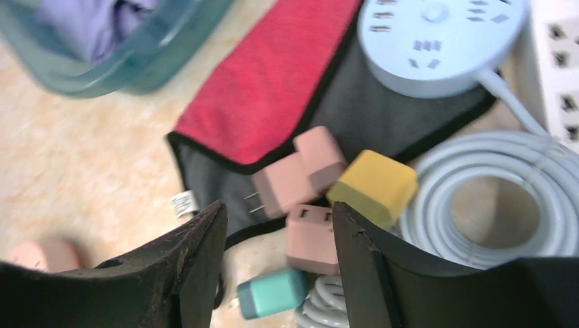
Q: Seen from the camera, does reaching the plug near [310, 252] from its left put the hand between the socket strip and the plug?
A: no
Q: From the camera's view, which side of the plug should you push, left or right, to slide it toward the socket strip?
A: left
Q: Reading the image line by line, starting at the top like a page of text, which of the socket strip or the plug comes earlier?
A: the socket strip
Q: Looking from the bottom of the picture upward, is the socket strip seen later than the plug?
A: yes
